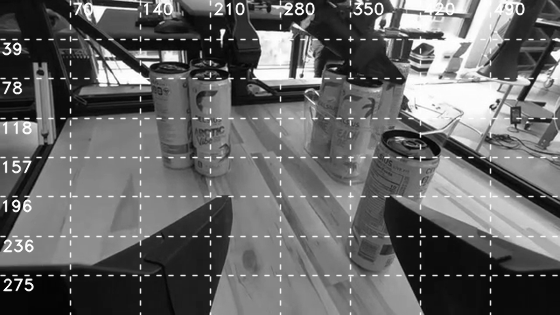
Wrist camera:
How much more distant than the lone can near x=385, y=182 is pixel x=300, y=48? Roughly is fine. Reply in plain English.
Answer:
Taking the lone can near x=385, y=182 as the reference, pixel x=300, y=48 is farther away by 2.66 metres.
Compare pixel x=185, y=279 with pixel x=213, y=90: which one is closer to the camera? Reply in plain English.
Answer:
For pixel x=185, y=279 versus pixel x=213, y=90, closer to the camera is pixel x=185, y=279.
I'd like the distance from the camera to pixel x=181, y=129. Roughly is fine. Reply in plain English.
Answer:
Along the camera's viewing axis, pixel x=181, y=129 is 0.41 metres out.
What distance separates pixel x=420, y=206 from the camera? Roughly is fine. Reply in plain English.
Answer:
The distance between the camera and pixel x=420, y=206 comes out to 0.09 metres.
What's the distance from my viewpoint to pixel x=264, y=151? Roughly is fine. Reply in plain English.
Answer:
The camera is separated from pixel x=264, y=151 by 0.52 metres.
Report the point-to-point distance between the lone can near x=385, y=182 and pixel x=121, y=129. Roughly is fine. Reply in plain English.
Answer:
Measured in 3D, the distance from the lone can near x=385, y=182 to pixel x=121, y=129 is 0.50 metres.
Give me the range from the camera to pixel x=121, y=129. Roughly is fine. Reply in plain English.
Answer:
The depth of pixel x=121, y=129 is 0.54 metres.
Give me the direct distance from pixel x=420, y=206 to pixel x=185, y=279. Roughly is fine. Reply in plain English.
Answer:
Pixel x=420, y=206 and pixel x=185, y=279 sit about 0.07 metres from each other.
